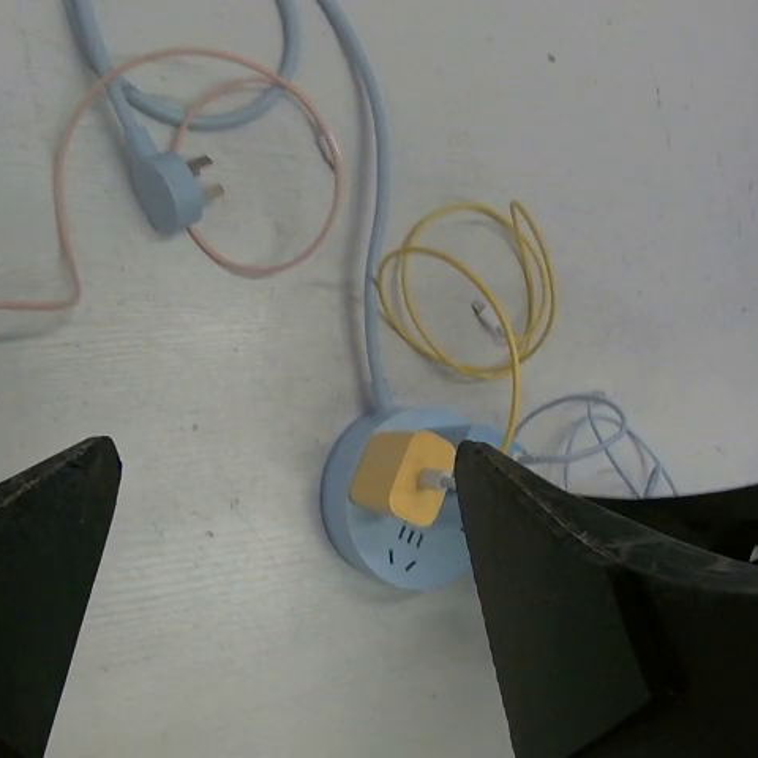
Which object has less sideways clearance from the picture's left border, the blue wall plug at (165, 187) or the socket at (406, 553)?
The blue wall plug

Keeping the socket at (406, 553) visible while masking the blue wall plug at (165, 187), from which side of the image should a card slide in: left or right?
Left

